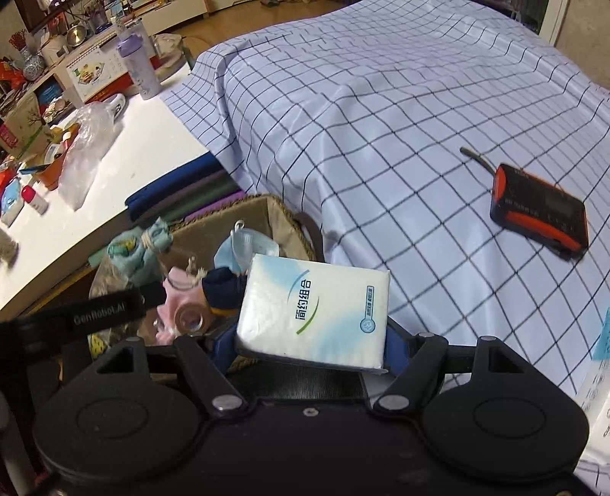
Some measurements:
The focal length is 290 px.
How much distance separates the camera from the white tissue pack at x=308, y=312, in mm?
120

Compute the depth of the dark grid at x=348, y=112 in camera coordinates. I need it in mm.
315

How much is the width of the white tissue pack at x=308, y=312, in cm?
4.5

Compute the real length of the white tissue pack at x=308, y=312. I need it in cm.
6.4

